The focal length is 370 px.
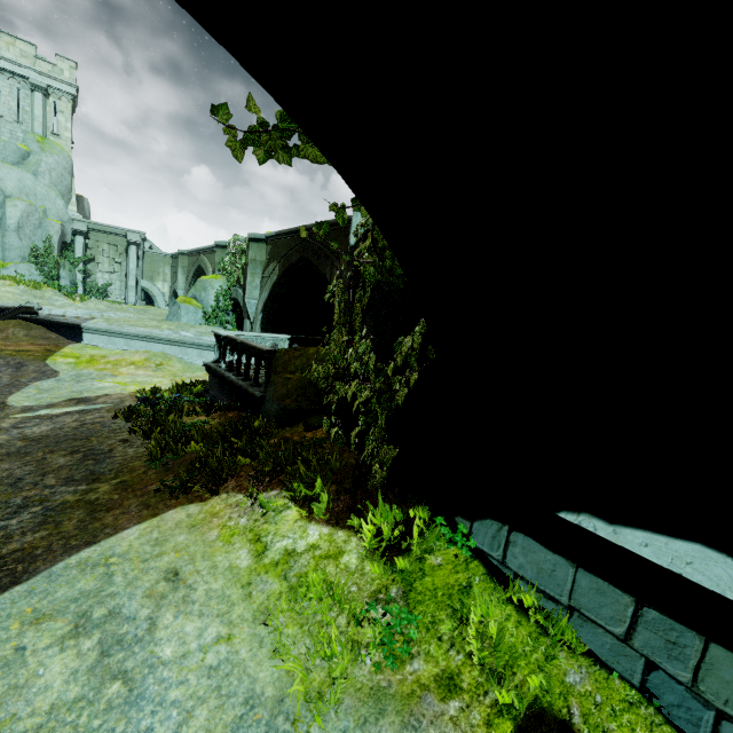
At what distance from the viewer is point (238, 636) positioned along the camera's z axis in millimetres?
3379

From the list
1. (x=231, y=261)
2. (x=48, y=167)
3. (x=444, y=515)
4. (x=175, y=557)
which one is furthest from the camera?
(x=48, y=167)

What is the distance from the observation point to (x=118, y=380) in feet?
38.4

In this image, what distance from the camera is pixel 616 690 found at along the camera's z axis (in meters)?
3.01

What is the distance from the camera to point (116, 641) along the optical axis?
3217 mm

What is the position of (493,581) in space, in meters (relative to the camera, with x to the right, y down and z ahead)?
(1.23, 2.09, 3.57)

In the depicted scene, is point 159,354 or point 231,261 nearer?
point 159,354

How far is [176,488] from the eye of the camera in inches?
202

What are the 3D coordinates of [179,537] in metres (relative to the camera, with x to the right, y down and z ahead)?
(-2.21, 2.02, 4.32)

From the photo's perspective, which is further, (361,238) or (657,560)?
(361,238)

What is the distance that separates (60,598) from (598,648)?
4997 millimetres

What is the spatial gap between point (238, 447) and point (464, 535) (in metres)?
3.54

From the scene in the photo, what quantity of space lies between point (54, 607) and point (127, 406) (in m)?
6.93

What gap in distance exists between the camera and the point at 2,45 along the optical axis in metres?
24.3

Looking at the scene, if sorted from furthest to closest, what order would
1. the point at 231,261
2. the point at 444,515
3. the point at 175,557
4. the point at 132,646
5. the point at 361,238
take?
the point at 231,261 > the point at 361,238 > the point at 444,515 > the point at 175,557 > the point at 132,646

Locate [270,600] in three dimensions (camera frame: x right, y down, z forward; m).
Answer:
(-0.96, 2.36, 3.69)

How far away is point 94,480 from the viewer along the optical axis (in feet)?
18.0

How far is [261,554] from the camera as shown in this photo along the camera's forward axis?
4.14 meters

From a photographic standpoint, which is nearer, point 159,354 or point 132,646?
point 132,646

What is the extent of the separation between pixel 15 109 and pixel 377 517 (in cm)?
3755

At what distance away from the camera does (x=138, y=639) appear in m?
3.26

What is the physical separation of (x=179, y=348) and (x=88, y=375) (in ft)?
11.3

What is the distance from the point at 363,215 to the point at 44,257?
31.5 metres
